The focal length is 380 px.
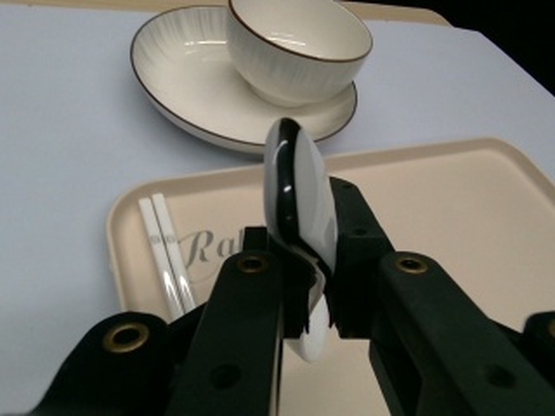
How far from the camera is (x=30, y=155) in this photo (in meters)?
0.24

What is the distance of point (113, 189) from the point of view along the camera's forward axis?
240 millimetres

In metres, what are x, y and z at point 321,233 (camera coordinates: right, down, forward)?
(0.010, 0.005, 0.082)

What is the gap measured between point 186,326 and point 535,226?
1.135ft

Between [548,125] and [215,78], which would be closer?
[215,78]

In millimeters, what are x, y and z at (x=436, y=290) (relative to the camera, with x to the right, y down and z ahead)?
(29, 15, 67)

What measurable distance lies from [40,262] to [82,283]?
2.5 centimetres

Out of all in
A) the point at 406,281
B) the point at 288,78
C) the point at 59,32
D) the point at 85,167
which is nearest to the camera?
the point at 406,281

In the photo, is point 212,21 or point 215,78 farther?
point 212,21

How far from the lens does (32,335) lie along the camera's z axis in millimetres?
181

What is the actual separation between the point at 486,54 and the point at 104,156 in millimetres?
527

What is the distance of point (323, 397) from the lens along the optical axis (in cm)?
19.3

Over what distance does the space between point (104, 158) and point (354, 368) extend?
204 millimetres

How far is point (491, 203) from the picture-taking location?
0.32m

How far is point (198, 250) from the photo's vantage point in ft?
0.74

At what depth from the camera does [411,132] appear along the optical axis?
35.9 centimetres

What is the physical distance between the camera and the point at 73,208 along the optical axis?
22.5cm

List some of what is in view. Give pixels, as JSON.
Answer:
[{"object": "spoon", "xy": [299, 174]}]
